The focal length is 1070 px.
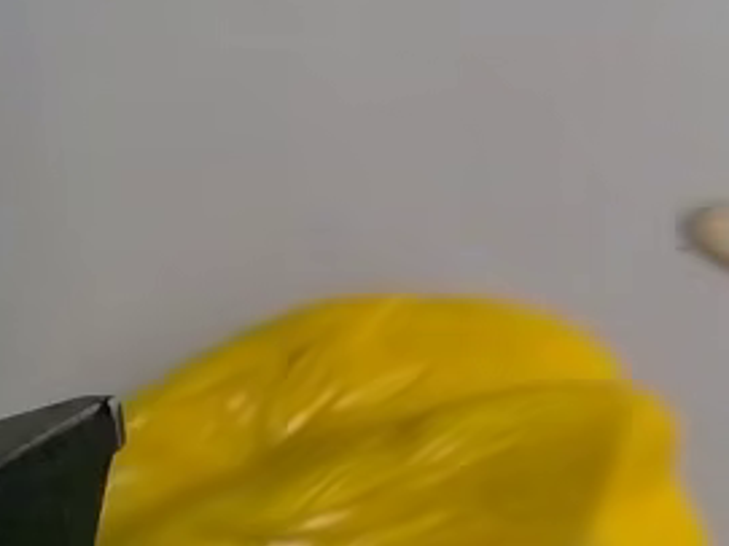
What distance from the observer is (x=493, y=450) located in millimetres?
144

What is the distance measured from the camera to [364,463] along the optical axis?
0.141 m

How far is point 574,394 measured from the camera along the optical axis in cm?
15.1

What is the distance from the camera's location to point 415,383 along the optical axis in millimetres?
154

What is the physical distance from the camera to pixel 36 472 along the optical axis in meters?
0.084

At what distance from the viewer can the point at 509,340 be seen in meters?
0.162

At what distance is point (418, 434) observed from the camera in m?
0.144

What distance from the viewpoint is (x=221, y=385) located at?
15.2cm

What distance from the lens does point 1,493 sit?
7.6 centimetres
